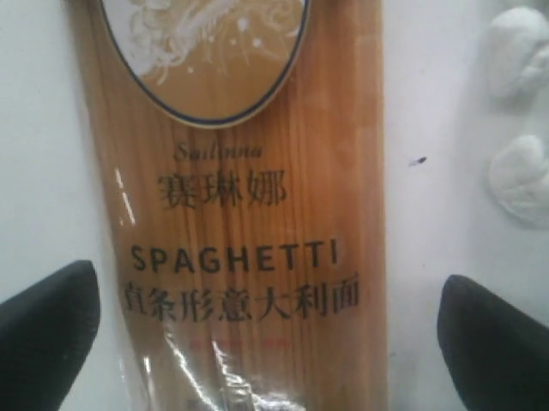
To aim the arm at the spaghetti pack at (250, 213), jog it 0.6 cm to the left and 2.6 cm up.
